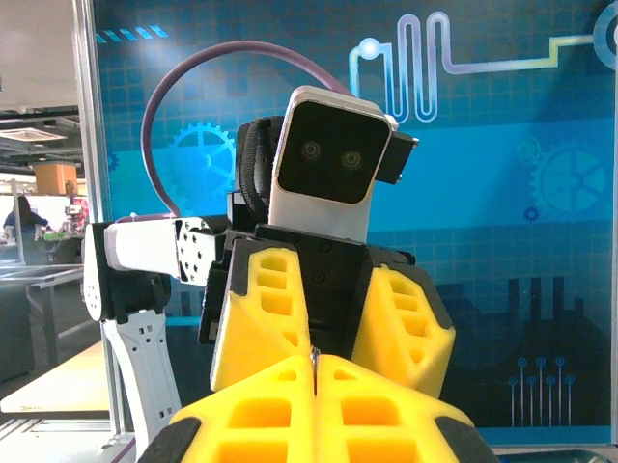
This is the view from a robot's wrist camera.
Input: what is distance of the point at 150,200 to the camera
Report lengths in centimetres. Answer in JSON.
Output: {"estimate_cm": 76.8}
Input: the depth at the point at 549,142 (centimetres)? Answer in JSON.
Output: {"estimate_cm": 71.0}
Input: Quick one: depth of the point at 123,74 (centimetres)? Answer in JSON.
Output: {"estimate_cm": 74.4}
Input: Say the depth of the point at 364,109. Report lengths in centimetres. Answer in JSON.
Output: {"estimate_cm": 15.9}
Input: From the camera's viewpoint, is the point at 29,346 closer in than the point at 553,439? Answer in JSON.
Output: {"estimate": false}
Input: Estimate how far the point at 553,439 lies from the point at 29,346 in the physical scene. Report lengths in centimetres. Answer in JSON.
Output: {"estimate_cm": 359.0}
